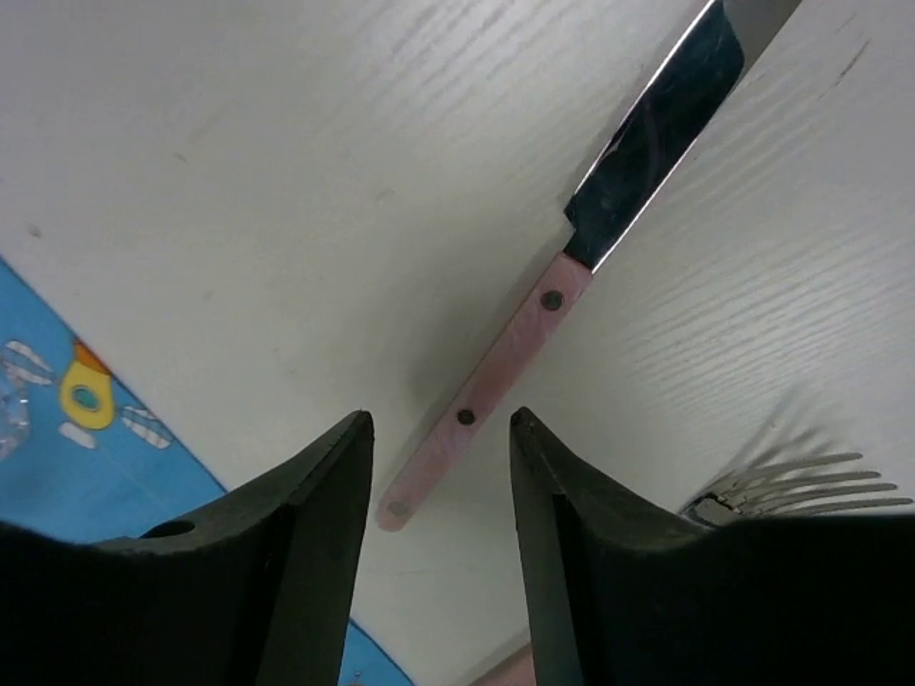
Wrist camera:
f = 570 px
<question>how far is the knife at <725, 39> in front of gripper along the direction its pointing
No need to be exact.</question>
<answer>Close to 6 cm.</answer>
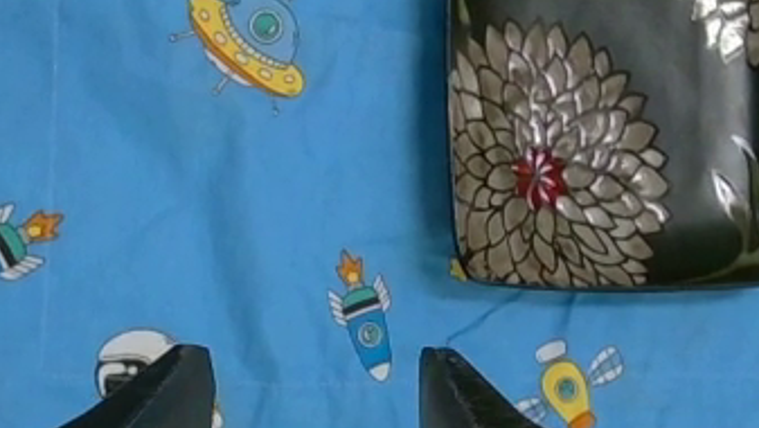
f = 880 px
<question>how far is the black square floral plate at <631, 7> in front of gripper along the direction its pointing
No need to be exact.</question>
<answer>Close to 28 cm.</answer>
